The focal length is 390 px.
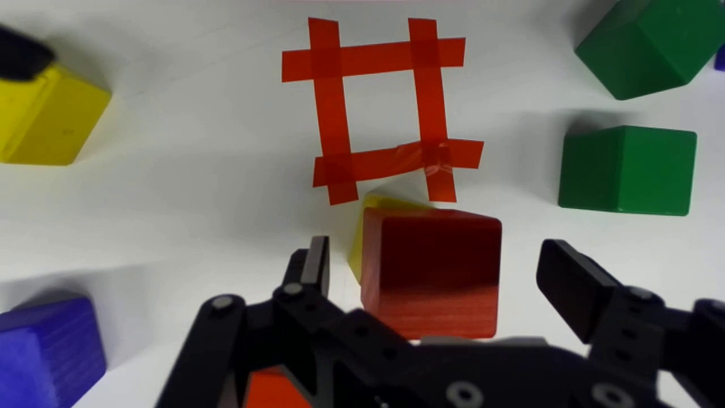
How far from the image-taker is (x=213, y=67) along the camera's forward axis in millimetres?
231

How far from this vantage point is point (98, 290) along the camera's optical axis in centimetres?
22.9

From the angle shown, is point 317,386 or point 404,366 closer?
point 404,366

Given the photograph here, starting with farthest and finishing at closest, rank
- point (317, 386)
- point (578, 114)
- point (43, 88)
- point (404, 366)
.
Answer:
point (578, 114), point (43, 88), point (317, 386), point (404, 366)

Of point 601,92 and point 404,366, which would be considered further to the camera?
point 601,92

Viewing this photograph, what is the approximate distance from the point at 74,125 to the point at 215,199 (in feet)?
0.264

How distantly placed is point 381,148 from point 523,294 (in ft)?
0.461

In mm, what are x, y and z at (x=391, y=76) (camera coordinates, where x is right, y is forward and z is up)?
(22, 247, 81)

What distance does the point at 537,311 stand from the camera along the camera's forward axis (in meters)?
0.270

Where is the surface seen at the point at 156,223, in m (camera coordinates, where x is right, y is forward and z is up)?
(-0.119, 0.232, -0.012)

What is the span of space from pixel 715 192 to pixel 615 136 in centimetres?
13.5

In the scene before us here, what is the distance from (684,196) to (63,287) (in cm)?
36.4

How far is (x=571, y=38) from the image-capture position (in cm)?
26.3

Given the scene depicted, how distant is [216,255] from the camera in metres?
0.238

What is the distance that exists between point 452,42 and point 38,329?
276 mm

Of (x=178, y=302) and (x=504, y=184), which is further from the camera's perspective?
(x=504, y=184)

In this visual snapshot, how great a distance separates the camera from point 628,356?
84 millimetres

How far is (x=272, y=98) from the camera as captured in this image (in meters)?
0.237

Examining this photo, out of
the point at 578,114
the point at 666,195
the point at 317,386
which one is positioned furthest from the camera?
the point at 578,114

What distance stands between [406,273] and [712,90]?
29.0 centimetres

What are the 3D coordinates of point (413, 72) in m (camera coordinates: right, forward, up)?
(0.037, 0.249, 0.084)

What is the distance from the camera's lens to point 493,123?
0.258 m

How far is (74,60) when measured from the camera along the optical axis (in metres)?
0.220
